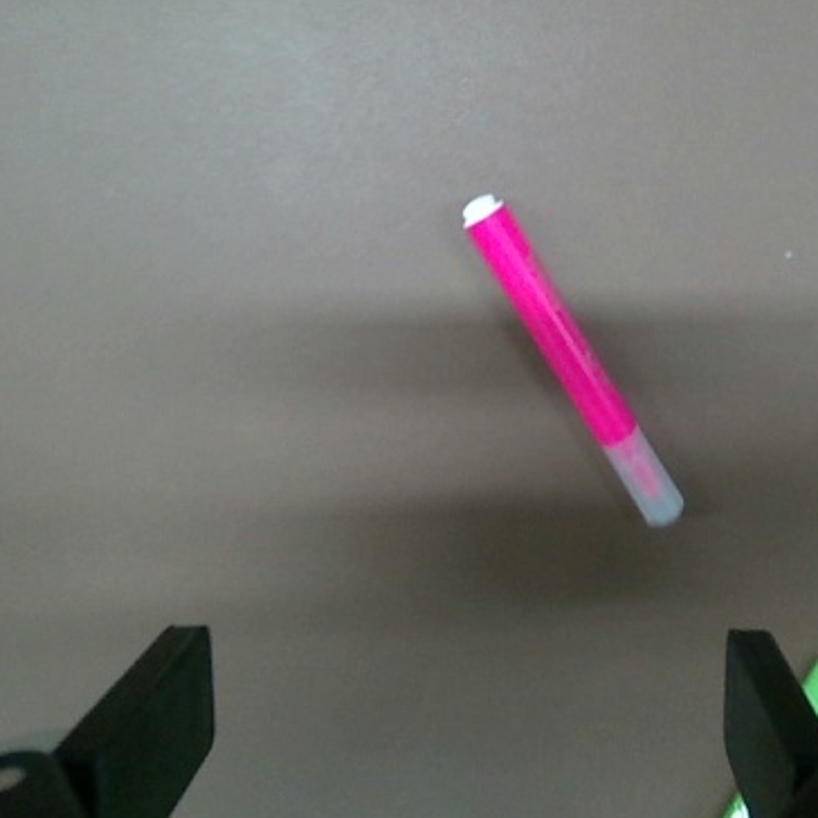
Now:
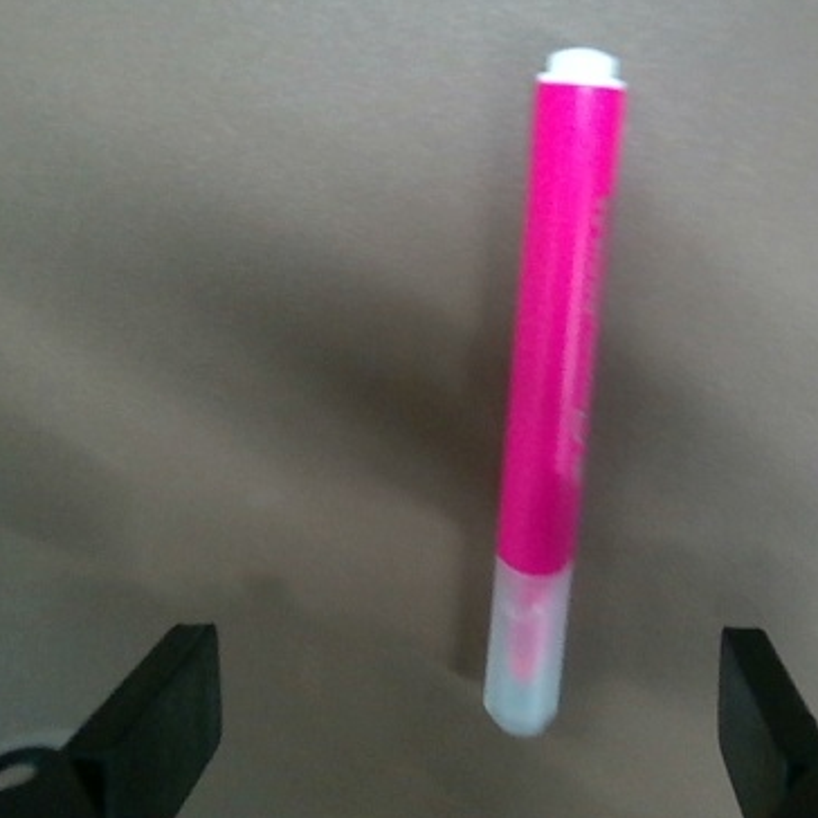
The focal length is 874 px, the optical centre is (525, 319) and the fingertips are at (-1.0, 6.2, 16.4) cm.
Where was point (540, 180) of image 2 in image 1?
[497, 268]
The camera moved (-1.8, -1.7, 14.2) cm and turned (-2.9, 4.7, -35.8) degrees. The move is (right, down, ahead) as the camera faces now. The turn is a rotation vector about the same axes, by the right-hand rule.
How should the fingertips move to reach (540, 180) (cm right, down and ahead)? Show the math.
Same point in image 1: (497, 268)
Lens distortion: small
Corrected for the turn = (497, 268) rotated by (2.9, -4.7, 35.8) degrees = (478, 197)
Shift in x = 478 − 540 = -62 px
Pixels from centre = 478 − 525 = -47 px
Depth = (focal length × move right − pixels from centre × move ahead) ÷ shift = (874 × (-1.8) − (-47) × 14.2) ÷ (-62) = (-1573.2 − (-667.4)) ÷ (-62) = -905.8 ÷ (-62) = 14.6 cm
Right of the camera = (x − centre x) × depth ÷ focal length = (540 − 525) × 14.6 ÷ 874 = 0.3 cm
Down from the camera = (y − centre y) × depth ÷ focal length = (180 − 319) × 14.6 ÷ 874 = -2.3 cm
From the fingertips = (right, down, depth) − fingertips = (0.3, -2.3, 14.6) − (-1.0, 6.2, 16.4) = (1.3, -8.5, -1.8) cm
Between the fingers? no
